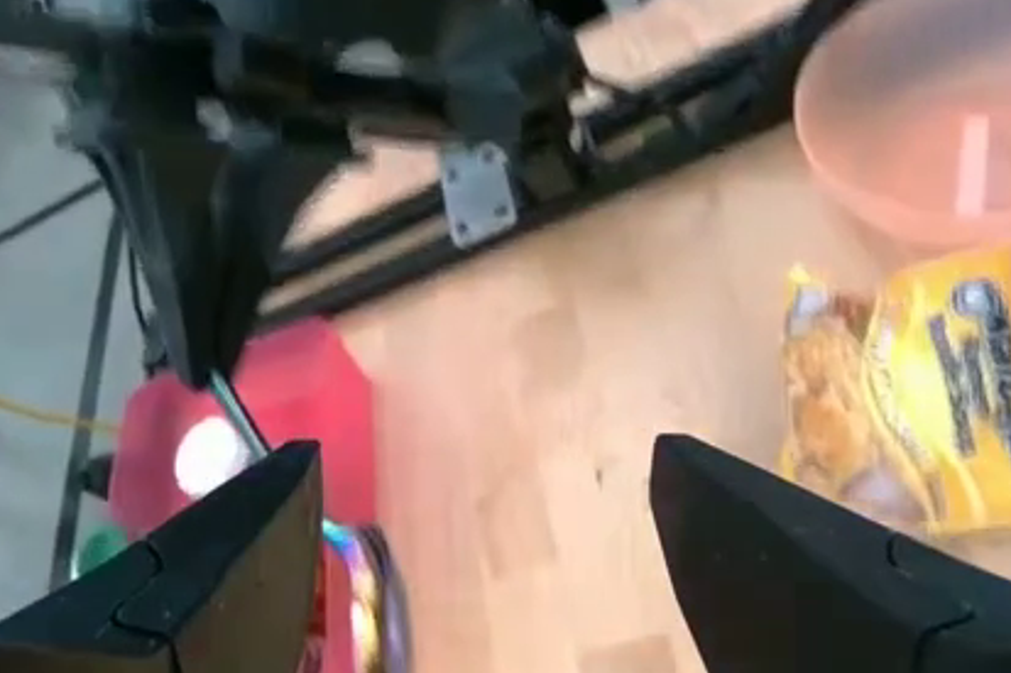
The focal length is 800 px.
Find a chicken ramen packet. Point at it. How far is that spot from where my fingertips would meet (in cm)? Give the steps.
Where the fingertips would meet: at (481, 462), depth ≈ 11.0 cm
Chicken ramen packet: at (921, 441), depth ≈ 33.8 cm
Ahead = object depth - fingertip depth = 33.8 - 11.0 = 22.8 cm
Right of the fingertips ≈ 21.1 cm
Down from the fingertips ≈ 3.2 cm
Total distance = √(ahead² + right² + down²) = √(22.8² + 21.1² + 3.2²) = 31.2 cm
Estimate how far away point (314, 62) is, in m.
0.209
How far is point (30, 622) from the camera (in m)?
0.061
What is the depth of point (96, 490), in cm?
63.5
